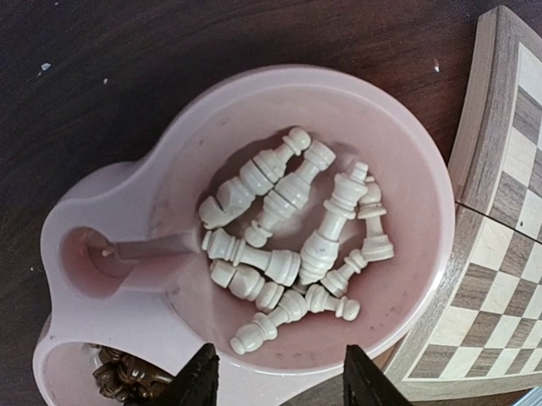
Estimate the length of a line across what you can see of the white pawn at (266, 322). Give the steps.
Physical size ≈ 1.3 cm
Edges: (260, 313), (277, 335)
Apparent size = √((277 − 260)² + (335 − 313)²) = 28 px
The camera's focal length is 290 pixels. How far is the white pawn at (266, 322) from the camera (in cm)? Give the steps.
Distance = focal length × physical size / apparent size = 290 × 1.3 / 28 = 13.5 cm
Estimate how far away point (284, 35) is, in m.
0.137
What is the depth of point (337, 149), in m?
0.131
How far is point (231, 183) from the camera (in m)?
0.129
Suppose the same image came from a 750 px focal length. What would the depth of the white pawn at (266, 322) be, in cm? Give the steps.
Distance = focal length × physical size / apparent size = 750 × 1.3 / 28 = 34.8 cm
